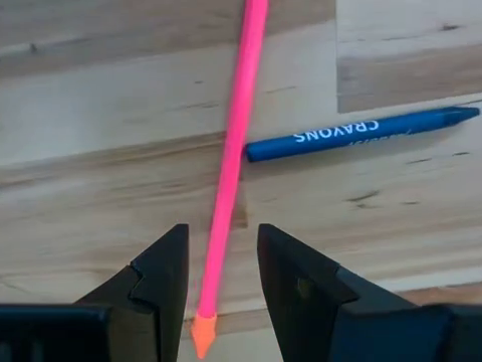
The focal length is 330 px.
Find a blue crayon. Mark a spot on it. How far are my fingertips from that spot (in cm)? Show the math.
Where the fingertips would meet: pixel (229, 240), depth ≈ 11.0 cm
Blue crayon: pixel (363, 132), depth ≈ 12.3 cm
Forward = object depth − fingertip depth = 12.3 − 11.0 = 1.3 cm
Right of the fingertips ≈ 5.2 cm
Down from the fingertips ≈ -3.9 cm
Total distance = √(forward² + right² + down²) = √(1.3² + 5.2² + (-3.9)²) = 6.6 cm
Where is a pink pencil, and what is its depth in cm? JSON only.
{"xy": [224, 215], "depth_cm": 13.8}
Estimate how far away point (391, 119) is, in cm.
12.4
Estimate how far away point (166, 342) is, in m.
0.067
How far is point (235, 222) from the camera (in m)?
0.140
